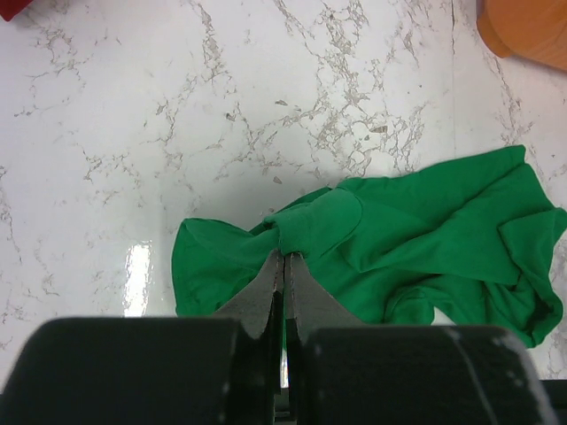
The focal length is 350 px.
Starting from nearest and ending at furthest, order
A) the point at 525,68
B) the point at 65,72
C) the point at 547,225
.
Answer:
the point at 65,72
the point at 547,225
the point at 525,68

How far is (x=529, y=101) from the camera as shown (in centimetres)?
50.4

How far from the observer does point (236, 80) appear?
0.39 metres

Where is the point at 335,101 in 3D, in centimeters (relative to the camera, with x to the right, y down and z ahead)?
(5.6, -13.5, 41.6)

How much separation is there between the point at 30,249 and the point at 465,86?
547 millimetres

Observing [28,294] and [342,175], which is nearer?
[28,294]

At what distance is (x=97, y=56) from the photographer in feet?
1.15

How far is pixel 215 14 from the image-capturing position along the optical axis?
1.279 feet

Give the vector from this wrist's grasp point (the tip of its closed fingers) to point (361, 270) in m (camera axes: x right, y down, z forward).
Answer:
(0.080, 0.042, 0.224)

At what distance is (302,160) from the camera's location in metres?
0.39

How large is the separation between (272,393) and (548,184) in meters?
0.58

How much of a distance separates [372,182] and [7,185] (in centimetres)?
36.2

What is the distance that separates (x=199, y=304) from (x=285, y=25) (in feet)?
1.09

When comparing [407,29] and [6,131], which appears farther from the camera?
[407,29]

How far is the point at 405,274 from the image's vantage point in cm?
39.3

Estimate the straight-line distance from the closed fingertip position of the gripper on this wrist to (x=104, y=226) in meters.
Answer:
0.25

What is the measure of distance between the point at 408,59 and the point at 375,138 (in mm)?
127

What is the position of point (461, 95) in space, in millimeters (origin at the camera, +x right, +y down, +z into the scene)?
(236, -162, 471)

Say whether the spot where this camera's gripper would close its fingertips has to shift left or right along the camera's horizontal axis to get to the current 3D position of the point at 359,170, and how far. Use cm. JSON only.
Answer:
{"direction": "right", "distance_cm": 8.5}

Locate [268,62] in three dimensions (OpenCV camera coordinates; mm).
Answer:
(-23, -175, 399)

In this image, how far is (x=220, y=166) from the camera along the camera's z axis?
36.8 cm

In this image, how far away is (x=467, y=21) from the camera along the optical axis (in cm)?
49.2

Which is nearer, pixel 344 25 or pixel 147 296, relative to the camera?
pixel 147 296

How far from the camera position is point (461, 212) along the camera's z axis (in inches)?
16.19

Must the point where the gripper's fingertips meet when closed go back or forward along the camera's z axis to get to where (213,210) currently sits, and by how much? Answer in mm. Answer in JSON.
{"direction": "forward", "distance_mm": 211}

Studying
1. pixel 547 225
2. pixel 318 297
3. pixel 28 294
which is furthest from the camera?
pixel 547 225

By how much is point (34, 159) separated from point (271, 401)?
0.36 metres
